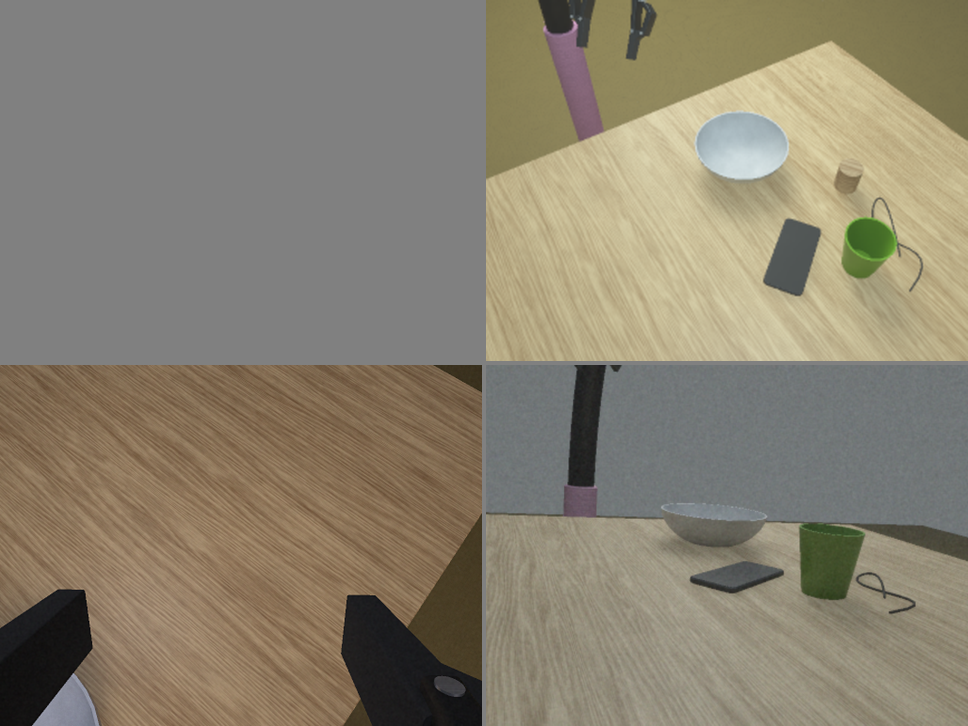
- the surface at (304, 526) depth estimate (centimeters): 42.3
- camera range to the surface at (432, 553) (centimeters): 41.2
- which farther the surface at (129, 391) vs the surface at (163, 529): surface at (129, 391)
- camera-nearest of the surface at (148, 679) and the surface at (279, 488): surface at (148, 679)
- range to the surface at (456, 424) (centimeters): 47.3
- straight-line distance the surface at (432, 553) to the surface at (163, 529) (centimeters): 33.3
